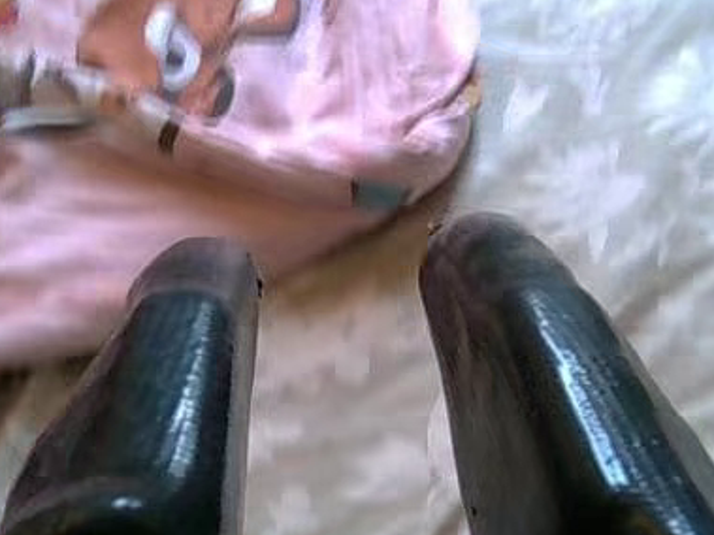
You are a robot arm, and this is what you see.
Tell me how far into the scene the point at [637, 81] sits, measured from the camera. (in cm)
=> 50.2 cm
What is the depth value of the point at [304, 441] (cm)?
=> 37.8 cm
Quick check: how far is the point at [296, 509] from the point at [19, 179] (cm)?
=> 24.9 cm
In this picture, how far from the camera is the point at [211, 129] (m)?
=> 0.419 m
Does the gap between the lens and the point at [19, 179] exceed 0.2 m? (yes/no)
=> yes
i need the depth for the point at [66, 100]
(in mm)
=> 451 mm
